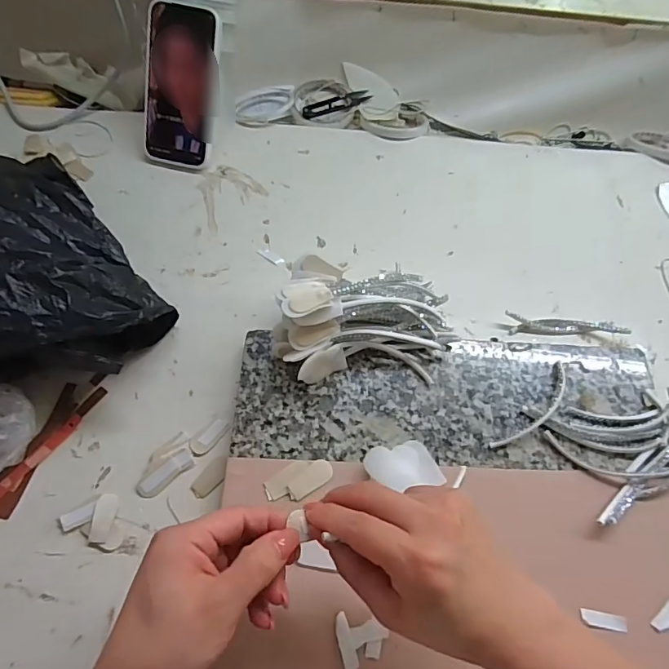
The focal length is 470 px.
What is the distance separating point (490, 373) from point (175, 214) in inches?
15.20

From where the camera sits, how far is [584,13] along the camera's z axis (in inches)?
23.28

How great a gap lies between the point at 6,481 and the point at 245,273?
28.4 centimetres

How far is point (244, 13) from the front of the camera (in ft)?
1.990

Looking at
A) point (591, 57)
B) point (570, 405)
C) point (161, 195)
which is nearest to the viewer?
point (570, 405)

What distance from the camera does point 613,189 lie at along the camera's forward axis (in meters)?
0.574

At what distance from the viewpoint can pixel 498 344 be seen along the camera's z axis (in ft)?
1.475

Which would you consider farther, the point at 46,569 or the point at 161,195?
the point at 161,195

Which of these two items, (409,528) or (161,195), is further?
(161,195)

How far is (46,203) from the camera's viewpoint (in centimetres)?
41.0

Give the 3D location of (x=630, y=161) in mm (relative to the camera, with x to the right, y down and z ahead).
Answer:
(374, -219, 593)

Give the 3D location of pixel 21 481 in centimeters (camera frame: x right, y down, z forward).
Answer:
(-26.6, 12.5, 39.8)

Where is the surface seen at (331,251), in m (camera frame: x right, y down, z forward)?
(-0.003, -0.092, 0.523)

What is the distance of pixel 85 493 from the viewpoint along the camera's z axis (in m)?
0.394

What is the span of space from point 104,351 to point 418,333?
0.936ft

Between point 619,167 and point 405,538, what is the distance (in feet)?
1.862

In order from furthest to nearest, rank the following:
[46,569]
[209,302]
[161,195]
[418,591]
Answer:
[161,195], [209,302], [46,569], [418,591]

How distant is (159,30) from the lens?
0.520 m

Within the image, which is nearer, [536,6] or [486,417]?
[486,417]

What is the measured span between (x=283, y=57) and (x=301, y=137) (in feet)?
0.451

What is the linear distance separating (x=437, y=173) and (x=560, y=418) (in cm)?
33.3

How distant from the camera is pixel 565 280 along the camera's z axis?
51.2cm

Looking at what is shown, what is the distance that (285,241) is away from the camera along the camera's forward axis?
527 millimetres
